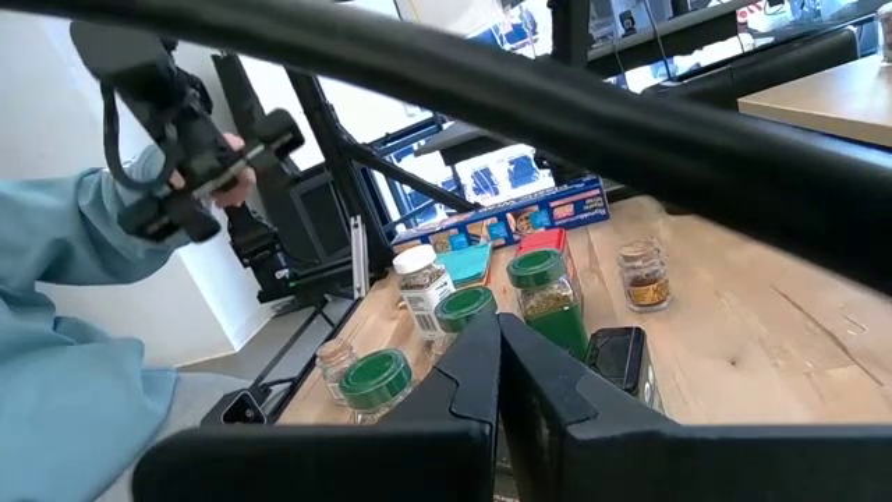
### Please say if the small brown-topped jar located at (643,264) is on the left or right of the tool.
right

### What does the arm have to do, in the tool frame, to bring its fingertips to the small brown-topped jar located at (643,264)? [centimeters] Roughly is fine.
right by 16 centimeters / down by 10 centimeters / forward by 29 centimeters

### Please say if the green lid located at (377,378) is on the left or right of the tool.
left

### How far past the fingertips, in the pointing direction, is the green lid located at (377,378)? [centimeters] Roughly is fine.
14 centimeters

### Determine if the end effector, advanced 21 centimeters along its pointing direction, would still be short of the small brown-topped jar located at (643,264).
yes

